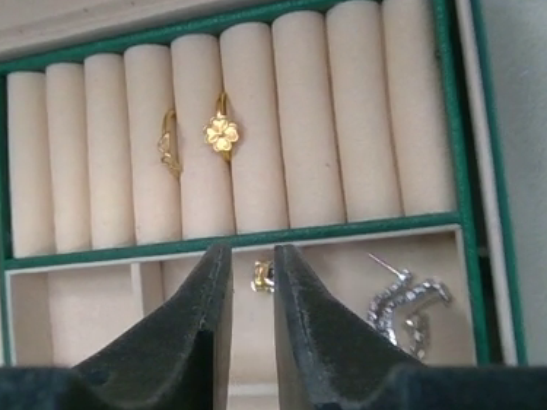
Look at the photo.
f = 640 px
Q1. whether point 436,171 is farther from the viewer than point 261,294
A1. no

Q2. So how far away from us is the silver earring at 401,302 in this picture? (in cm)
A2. The camera is 18.1 centimetres from the silver earring at 401,302.

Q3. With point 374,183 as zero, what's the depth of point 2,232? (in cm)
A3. 3.2 centimetres farther.

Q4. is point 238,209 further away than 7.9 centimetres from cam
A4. yes

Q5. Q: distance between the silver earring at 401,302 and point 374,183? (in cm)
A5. That's roughly 3.5 centimetres.

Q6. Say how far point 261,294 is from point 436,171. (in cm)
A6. Around 6.4 centimetres.

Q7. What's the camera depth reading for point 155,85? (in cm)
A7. Maybe 19.5 centimetres.

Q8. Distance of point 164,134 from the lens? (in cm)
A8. 19.1 centimetres from the camera.

